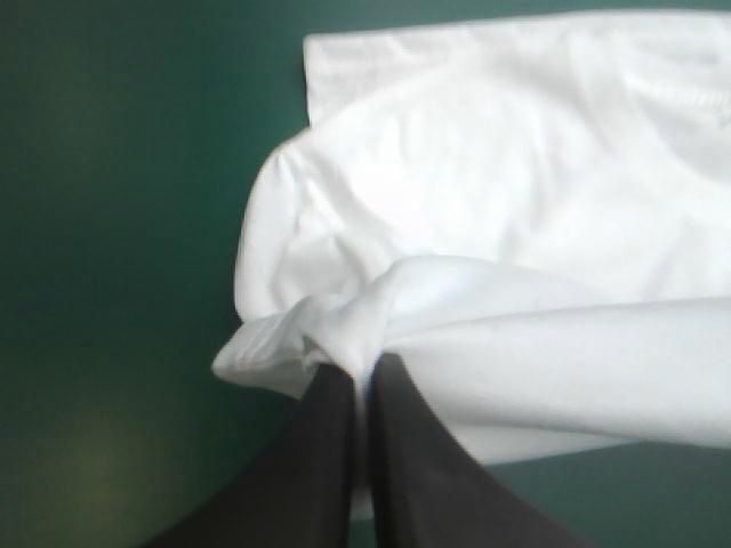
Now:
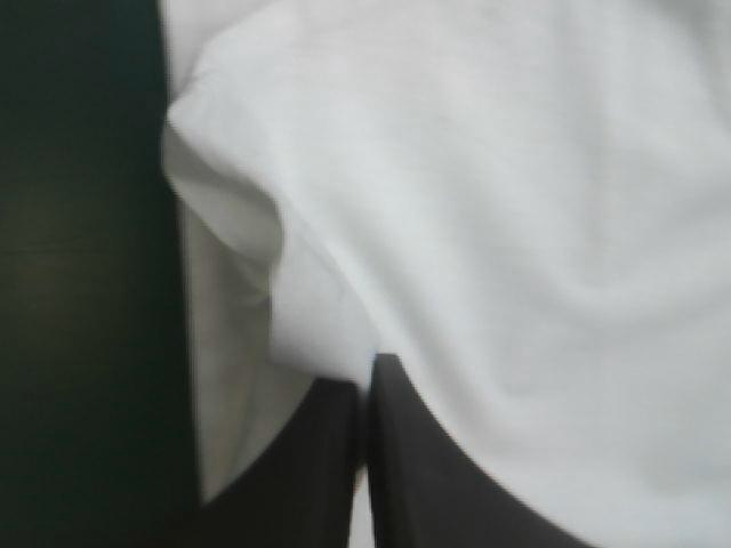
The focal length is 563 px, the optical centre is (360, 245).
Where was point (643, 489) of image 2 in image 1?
out of view
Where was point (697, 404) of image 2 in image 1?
out of view
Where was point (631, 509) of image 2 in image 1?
out of view
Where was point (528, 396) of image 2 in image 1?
out of view
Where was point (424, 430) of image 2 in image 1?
on the gripper
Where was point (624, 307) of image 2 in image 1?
out of view
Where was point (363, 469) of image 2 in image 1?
on the gripper
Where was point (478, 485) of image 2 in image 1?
on the gripper
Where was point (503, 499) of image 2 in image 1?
on the gripper
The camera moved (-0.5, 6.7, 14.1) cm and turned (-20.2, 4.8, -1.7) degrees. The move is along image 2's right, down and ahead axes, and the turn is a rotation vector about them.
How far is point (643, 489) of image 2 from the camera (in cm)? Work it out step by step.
Match in image 1: out of view, so can't triangulate
Depth: about 19.6 cm
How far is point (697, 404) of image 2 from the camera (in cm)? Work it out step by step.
Match in image 1: out of view, so can't triangulate
Depth: about 19.4 cm
